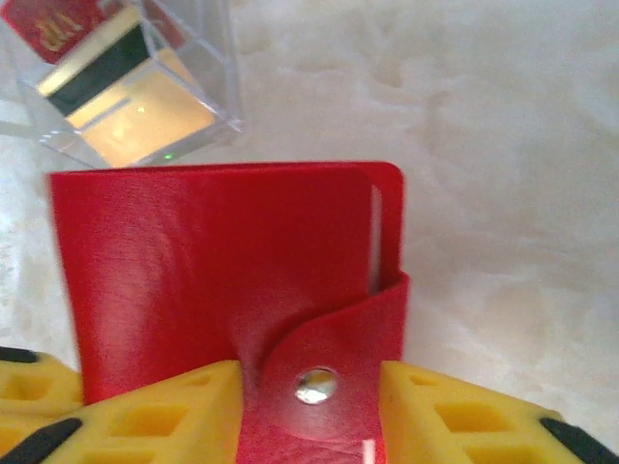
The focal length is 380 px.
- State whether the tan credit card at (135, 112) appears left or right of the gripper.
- Left
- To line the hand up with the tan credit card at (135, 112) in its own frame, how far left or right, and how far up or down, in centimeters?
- Left 8.5 centimetres, up 4.7 centimetres
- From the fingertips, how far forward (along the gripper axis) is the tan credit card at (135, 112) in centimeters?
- Around 12.4 centimetres
